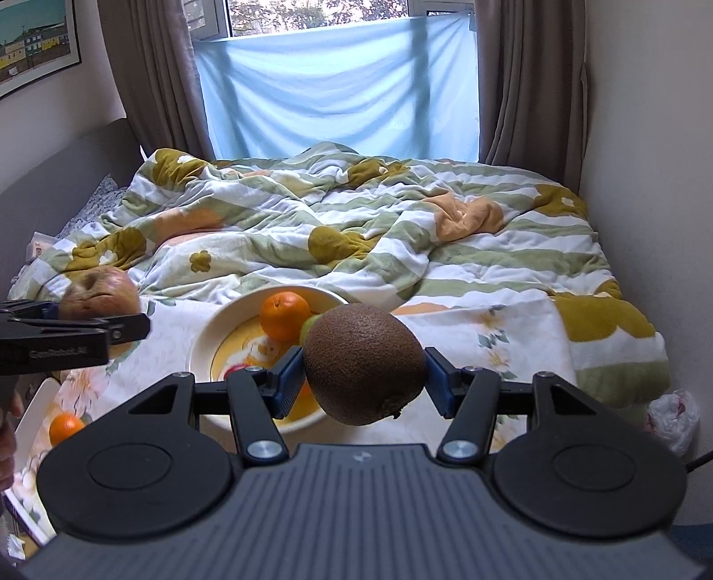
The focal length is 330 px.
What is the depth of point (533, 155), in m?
1.162
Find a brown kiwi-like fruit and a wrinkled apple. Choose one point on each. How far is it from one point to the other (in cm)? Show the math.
Brown kiwi-like fruit: pixel (365, 363), depth ≈ 11.1 cm
Wrinkled apple: pixel (105, 291), depth ≈ 17.3 cm
Gap in the image plane ≈ 17.2 cm
Depth gap = 17.3 − 11.1 = 6.2 cm
Distance = √(gap in the image plane² + depth gap²) = √(17.2² + 6.2²) = 18.3 cm
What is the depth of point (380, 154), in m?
1.445
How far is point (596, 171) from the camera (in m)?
0.920
